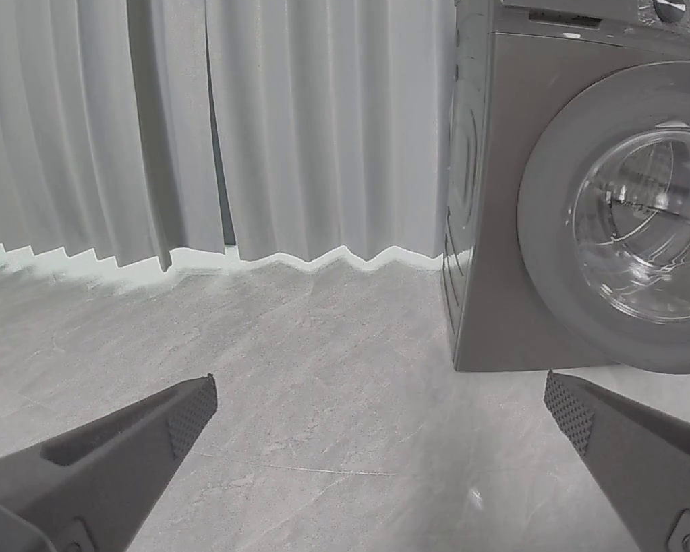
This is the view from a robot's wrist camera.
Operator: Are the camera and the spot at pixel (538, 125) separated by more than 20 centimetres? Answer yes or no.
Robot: yes
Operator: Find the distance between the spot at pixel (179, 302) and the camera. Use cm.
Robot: about 108.6 centimetres
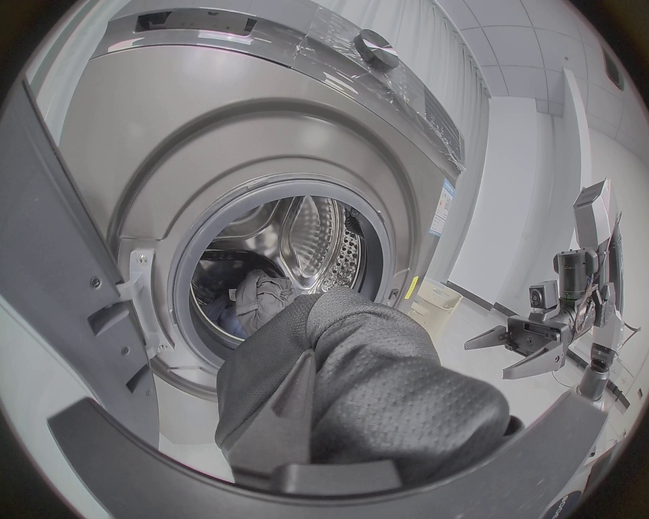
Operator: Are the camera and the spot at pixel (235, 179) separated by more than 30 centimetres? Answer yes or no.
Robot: no
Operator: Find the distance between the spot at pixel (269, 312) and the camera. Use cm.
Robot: about 35.7 centimetres
